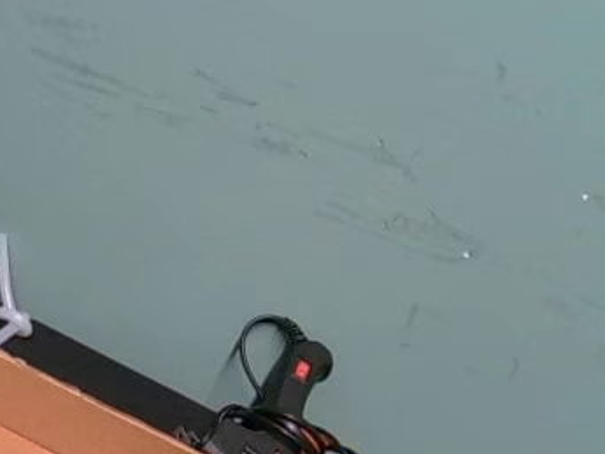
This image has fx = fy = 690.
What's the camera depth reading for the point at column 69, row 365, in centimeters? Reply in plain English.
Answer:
39.9 cm from the camera.
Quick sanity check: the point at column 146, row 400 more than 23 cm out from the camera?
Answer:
yes
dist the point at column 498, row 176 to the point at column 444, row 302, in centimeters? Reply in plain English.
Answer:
Looks like 7.4 cm.
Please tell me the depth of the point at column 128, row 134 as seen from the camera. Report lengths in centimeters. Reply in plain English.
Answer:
Looks like 40.1 cm.
